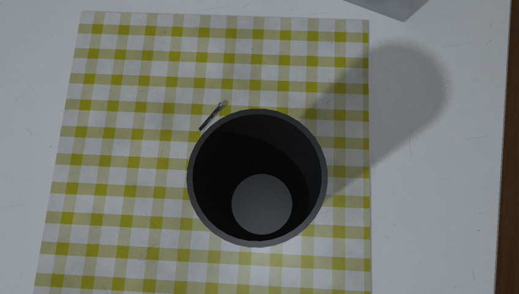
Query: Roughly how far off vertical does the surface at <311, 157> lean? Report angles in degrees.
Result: 6
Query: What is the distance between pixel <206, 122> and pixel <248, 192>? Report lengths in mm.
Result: 61
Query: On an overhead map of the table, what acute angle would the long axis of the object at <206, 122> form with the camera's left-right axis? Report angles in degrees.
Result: 51
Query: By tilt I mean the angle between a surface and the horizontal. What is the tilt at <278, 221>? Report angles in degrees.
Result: 0
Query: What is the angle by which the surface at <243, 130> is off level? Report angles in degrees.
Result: 84
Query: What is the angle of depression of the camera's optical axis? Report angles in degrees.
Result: 75
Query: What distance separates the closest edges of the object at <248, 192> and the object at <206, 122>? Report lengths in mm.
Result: 46
